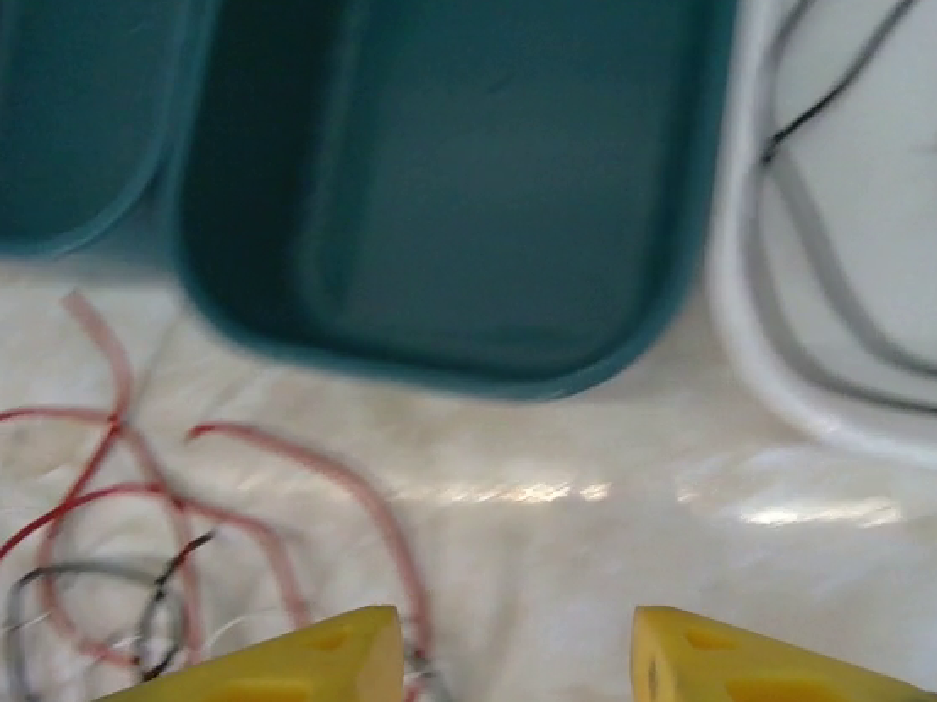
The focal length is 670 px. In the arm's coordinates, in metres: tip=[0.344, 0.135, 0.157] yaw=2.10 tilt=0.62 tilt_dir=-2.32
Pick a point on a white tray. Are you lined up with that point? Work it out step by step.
White tray: at (767, 366)
Going straight down, the gripper lands at: (596, 543)
Error right in the image ~ 0.049 m
Error up in the image ~ 0.050 m
Image right, in the arm's axes = (cos(yaw), sin(yaw)) = (cos(2.10), sin(2.10)) = (-0.505, 0.863)
Image up, in the arm's axes = (-sin(yaw), cos(yaw)) = (-0.863, -0.505)
Move = error right * image right + error up * image up = 0.049 * (-0.505, 0.863) + 0.050 * (-0.863, -0.505) = (-0.068, 0.017) m
Target = tip + move = (0.344, 0.135) + (-0.068, 0.017) = (0.276, 0.152) m
Distance to move = sqrt((-0.068)**2 + 0.017**2) = 0.070 m
Lined up (within 0.02 m)? 0.070 >= 0.02, so no
